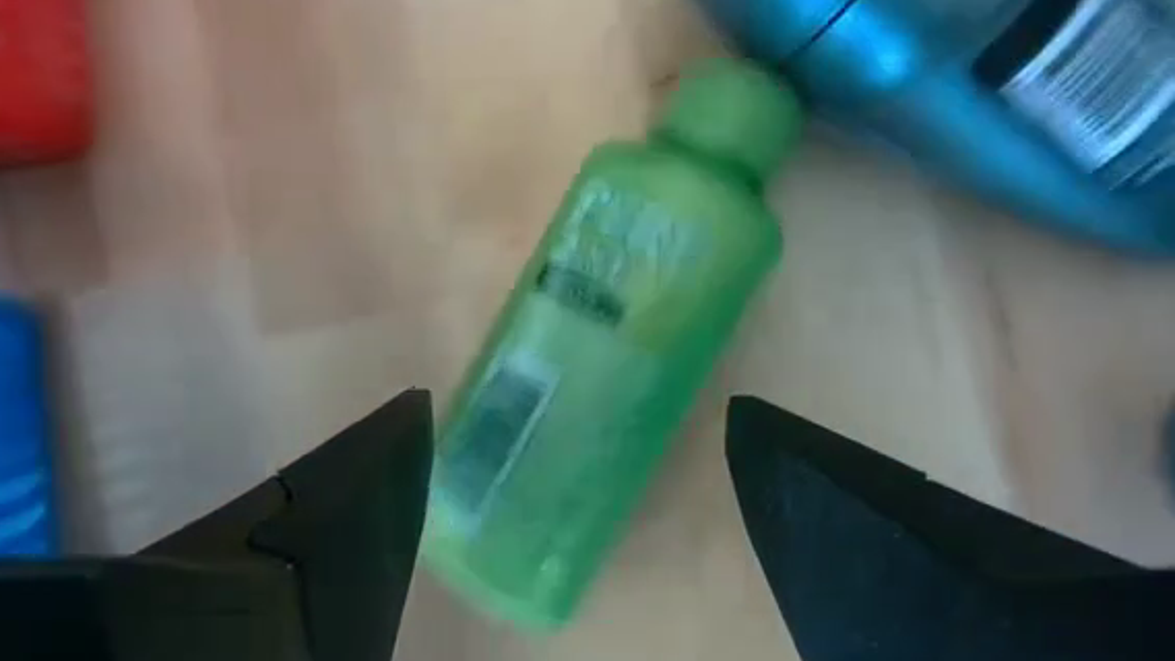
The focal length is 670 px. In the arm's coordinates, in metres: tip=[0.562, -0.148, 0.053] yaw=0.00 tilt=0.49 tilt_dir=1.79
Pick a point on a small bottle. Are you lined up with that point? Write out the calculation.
Small bottle: at (601, 401)
Going straight down, the gripper lands at: (584, 416)
Offset right in the picture ≈ 0.003 m
Offset up in the picture ≈ 0.002 m
Picture right, in the arm's axes = (cos(yaw), sin(yaw)) = (cos(0.00), sin(0.00)) = (1.000, 0.000)
Picture up, in the arm's axes = (-sin(yaw), cos(yaw)) = (0.000, 1.000)
Move = offset right * picture right + offset up * picture up = 0.003 * (1.000, 0.000) + 0.002 * (0.000, 1.000) = (0.003, 0.002) m
Target = tip + move = (0.562, -0.148) + (0.003, 0.002) = (0.565, -0.146) m
Length of the move = sqrt(0.003^2 + 0.002^2) = 0.004 m
Lined up (within 0.02 m)? 0.004 < 0.02, so yes
